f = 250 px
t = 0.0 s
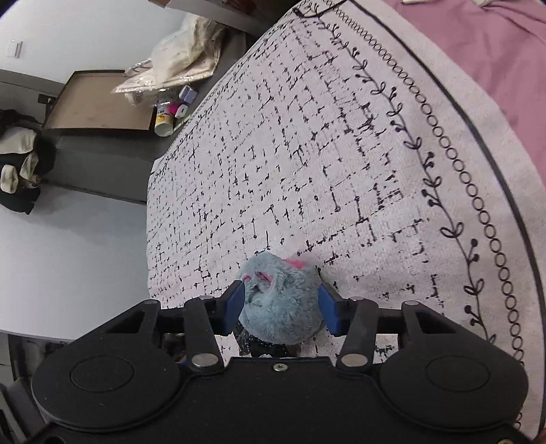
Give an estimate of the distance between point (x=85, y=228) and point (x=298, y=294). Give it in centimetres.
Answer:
159.5 cm
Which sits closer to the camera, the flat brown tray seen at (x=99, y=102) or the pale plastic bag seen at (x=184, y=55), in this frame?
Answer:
the pale plastic bag
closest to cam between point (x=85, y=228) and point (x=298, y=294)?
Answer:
point (x=298, y=294)
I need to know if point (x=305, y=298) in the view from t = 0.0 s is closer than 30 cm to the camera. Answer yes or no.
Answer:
yes
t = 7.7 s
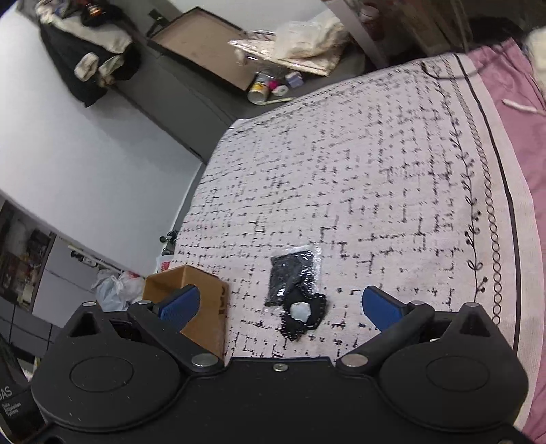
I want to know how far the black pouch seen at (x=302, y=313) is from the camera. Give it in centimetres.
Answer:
29.7 cm
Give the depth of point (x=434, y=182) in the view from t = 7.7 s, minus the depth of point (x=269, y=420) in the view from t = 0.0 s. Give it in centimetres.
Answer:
23.9 cm
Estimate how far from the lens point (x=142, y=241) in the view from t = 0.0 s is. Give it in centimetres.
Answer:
150.8 cm
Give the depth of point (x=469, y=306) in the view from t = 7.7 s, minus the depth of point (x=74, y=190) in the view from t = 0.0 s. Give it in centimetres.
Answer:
-116.6 cm
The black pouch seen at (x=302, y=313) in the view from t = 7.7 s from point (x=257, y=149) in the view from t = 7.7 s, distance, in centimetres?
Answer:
41.6 cm
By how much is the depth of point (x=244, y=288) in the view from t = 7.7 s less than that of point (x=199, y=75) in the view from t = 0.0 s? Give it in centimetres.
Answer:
15.2 cm
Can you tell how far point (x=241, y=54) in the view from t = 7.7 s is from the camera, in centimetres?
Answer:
73.9 cm
